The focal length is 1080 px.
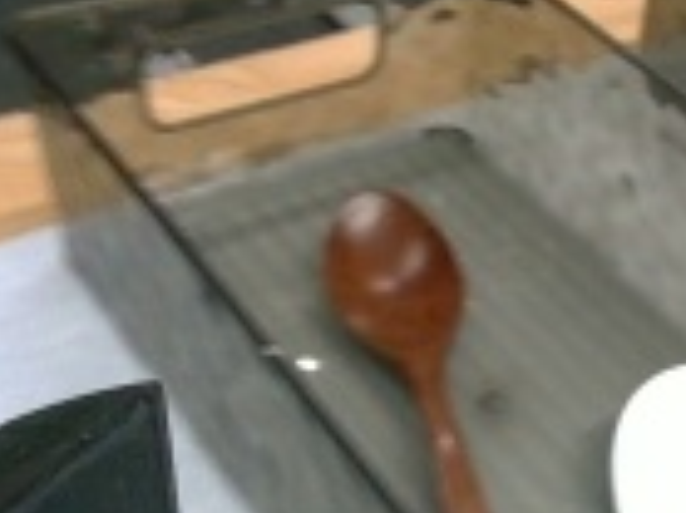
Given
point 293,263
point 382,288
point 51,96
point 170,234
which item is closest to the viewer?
point 170,234

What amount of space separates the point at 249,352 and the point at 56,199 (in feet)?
0.43

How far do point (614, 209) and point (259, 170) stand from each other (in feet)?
0.40

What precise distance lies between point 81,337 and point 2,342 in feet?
0.07

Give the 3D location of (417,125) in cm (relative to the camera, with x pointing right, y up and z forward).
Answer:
(2.9, 4.8, 41.1)

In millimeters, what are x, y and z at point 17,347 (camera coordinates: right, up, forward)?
(-90, -27, 335)

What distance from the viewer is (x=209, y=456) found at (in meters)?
0.30

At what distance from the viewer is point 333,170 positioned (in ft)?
1.30

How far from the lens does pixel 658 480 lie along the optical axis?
27.3cm

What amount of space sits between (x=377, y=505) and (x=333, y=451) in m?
0.02

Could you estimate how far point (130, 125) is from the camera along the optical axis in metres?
0.36

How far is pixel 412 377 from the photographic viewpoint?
0.31 metres

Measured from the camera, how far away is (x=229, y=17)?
1.142ft

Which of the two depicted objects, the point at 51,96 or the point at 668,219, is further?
the point at 668,219

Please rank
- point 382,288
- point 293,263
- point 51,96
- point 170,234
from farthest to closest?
point 293,263 → point 382,288 → point 51,96 → point 170,234

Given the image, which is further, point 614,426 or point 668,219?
point 668,219

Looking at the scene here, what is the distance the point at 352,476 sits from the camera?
202 millimetres

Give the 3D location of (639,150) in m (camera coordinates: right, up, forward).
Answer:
(0.092, 0.034, 0.330)

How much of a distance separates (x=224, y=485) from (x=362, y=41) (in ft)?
0.53

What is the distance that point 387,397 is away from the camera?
315mm

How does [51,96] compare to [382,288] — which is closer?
[51,96]

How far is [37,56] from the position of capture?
12.80 inches

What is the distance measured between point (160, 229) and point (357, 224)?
98mm
